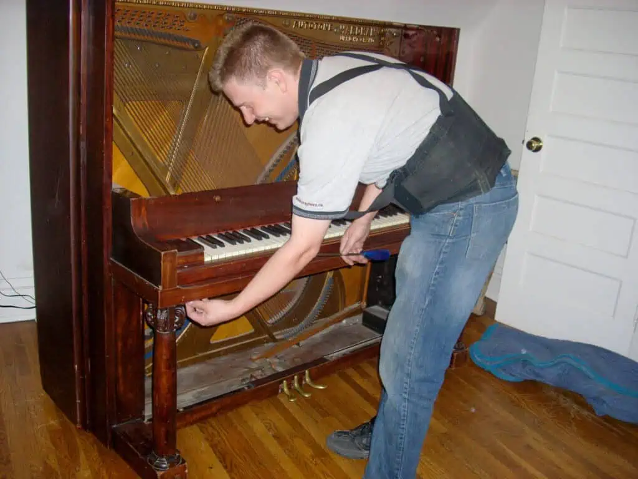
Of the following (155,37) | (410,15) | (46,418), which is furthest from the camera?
(410,15)

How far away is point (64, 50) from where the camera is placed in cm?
179

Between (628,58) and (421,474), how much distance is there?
6.54 feet

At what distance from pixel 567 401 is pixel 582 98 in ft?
4.60

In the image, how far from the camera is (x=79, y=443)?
2.15m

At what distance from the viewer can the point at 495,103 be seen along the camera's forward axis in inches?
139

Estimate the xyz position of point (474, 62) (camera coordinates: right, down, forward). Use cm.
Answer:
(91, -103, 359)

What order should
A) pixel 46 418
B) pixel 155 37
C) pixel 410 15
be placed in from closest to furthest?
pixel 155 37 < pixel 46 418 < pixel 410 15

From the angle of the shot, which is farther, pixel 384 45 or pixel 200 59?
pixel 384 45

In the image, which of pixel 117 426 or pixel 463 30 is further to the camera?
pixel 463 30

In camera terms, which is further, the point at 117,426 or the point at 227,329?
the point at 227,329

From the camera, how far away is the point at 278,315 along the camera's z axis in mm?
2672

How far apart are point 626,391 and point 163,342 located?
1961 mm

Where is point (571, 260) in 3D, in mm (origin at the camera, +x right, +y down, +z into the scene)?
(1253, 104, 3059)

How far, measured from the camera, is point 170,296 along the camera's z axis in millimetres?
1741

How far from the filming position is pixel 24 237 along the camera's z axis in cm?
292

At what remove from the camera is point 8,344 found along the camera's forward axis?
9.11 ft

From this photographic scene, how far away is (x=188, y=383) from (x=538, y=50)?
232 centimetres

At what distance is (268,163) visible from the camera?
91.1 inches

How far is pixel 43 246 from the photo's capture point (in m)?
2.13

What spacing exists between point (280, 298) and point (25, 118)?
4.56 ft

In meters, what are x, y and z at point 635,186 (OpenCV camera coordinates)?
(1.43, -0.24, 2.79)

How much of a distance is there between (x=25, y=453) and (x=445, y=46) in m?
2.21
